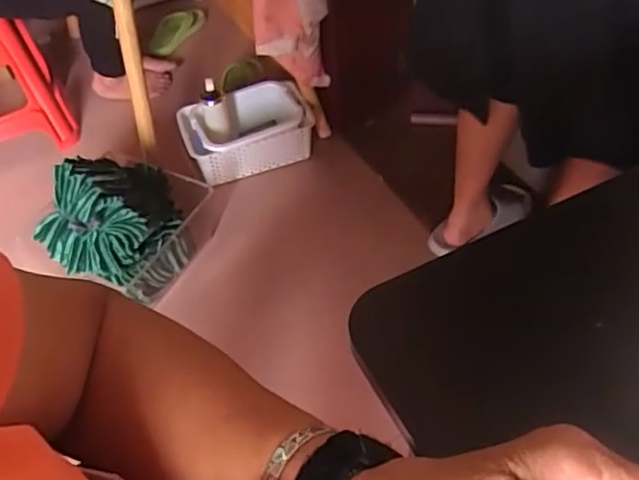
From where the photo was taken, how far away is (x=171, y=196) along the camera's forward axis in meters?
1.346

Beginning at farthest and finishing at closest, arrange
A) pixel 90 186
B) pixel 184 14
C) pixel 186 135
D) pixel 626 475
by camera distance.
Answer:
pixel 184 14 → pixel 186 135 → pixel 90 186 → pixel 626 475

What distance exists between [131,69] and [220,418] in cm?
123.0

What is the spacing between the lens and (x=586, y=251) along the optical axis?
0.378 metres

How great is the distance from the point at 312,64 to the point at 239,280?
1.821ft

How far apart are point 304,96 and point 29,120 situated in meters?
0.703

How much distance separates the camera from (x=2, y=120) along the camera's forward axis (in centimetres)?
151.4

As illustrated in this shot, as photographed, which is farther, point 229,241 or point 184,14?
point 184,14

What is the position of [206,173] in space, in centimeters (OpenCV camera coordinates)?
(-27.3, -16.1, 146.1)

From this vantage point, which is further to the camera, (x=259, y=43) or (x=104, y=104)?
(x=104, y=104)

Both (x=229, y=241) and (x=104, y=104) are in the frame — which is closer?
(x=229, y=241)

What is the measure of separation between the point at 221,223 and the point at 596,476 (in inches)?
50.56

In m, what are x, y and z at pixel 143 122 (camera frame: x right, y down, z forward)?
(-0.403, -0.269, 1.382)

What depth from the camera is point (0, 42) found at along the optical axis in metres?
1.369

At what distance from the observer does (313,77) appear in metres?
1.488

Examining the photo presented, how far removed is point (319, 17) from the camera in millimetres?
1268

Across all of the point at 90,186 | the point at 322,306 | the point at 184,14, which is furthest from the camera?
the point at 184,14

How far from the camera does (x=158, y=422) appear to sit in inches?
10.83

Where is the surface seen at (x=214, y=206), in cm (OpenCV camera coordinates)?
(-25.5, -8.0, 146.6)

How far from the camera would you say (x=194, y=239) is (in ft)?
4.552

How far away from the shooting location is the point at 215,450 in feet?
0.870

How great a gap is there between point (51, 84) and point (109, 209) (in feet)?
1.924

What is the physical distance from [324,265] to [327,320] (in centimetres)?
14.2
